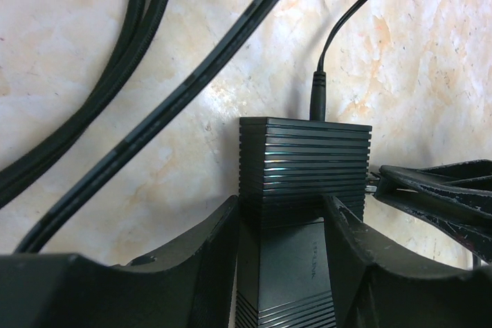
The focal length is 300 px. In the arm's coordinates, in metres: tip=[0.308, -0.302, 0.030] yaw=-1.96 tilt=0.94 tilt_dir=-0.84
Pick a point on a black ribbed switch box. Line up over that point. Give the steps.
Black ribbed switch box: pixel (303, 156)
Going straight down, the gripper lands at: (283, 204)
Offset right in the picture ≈ 0.004 m
Offset up in the picture ≈ 0.023 m
Picture right, in the arm's axes = (cos(yaw), sin(yaw)) = (cos(-1.96), sin(-1.96)) = (-0.379, -0.925)
Picture up, in the arm's axes = (-sin(yaw), cos(yaw)) = (0.925, -0.379)
Move = offset right × picture right + offset up × picture up = 0.004 × (-0.379, -0.925) + 0.023 × (0.925, -0.379) = (0.020, -0.012) m
Goal = tip + move = (0.308, -0.302) + (0.020, -0.012) = (0.328, -0.314) m
Distance to move = √(0.020² + (-0.012)²) = 0.023 m
Already lined up (within 0.02 m)? 0.023 ≥ 0.02, so no
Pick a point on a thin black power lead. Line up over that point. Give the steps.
Thin black power lead: pixel (317, 106)
Going straight down, the gripper lands at: (283, 204)
Offset right in the picture ≈ 0.021 m
Offset up in the picture ≈ 0.049 m
Picture right, in the arm's axes = (cos(yaw), sin(yaw)) = (cos(-1.96), sin(-1.96)) = (-0.379, -0.925)
Picture up, in the arm's axes = (-sin(yaw), cos(yaw)) = (0.925, -0.379)
Move = offset right × picture right + offset up × picture up = 0.021 × (-0.379, -0.925) + 0.049 × (0.925, -0.379) = (0.037, -0.038) m
Goal = tip + move = (0.308, -0.302) + (0.037, -0.038) = (0.345, -0.340) m
Distance to move = √(0.037² + (-0.038)²) = 0.053 m
Already lined up (within 0.02 m)? 0.053 ≥ 0.02, so no
